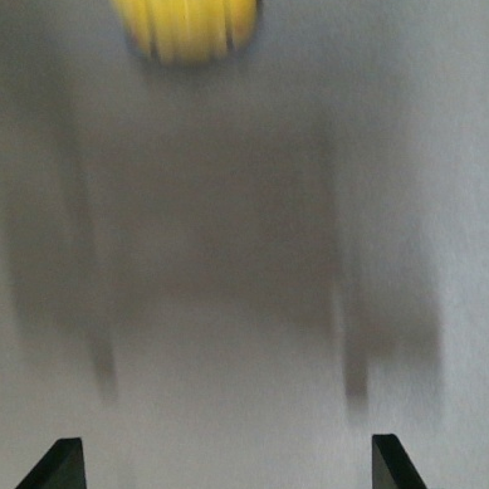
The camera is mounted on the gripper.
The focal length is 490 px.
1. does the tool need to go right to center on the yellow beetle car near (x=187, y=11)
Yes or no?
no
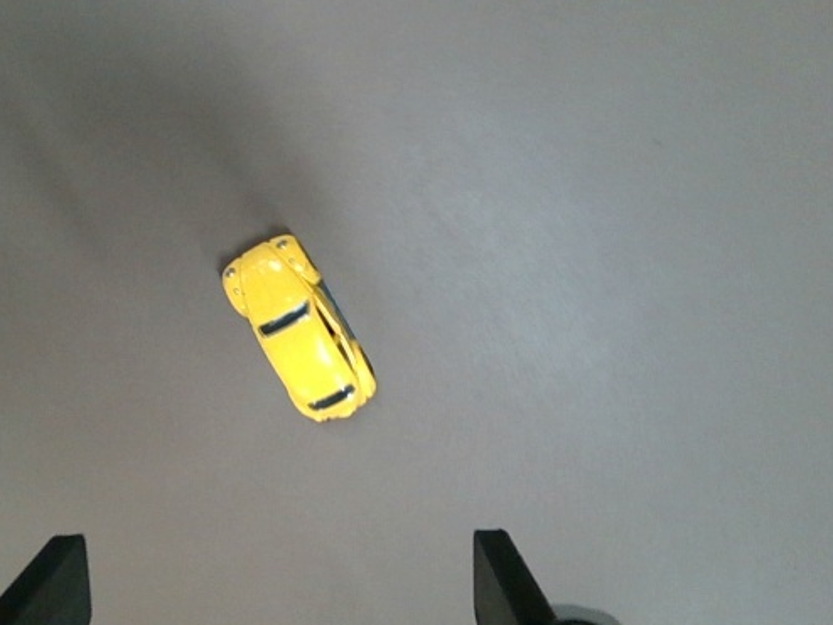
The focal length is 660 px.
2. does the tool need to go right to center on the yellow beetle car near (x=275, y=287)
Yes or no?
no
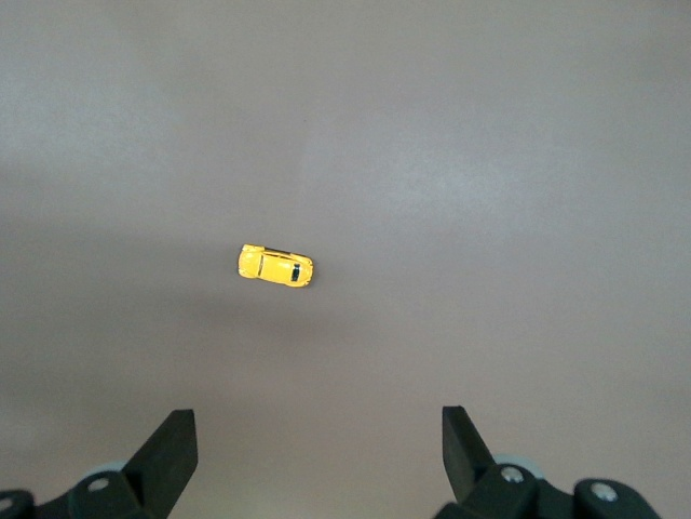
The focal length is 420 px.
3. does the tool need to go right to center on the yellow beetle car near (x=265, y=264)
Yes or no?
no
